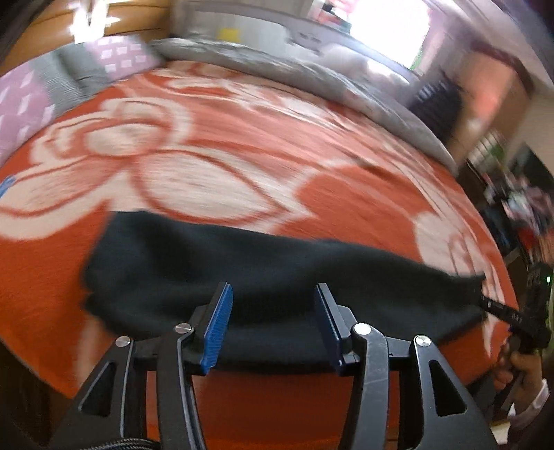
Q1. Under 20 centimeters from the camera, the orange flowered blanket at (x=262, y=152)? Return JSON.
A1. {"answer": false}

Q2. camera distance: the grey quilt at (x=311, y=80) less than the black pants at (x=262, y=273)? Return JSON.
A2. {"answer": false}

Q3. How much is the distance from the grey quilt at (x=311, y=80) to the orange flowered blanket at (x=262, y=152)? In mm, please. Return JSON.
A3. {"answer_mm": 698}

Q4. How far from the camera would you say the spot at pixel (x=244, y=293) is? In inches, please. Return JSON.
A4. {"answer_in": 7.6}

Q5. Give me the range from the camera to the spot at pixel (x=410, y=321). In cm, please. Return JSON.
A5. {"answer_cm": 23.0}

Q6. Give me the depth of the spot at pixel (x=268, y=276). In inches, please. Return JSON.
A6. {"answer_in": 8.3}

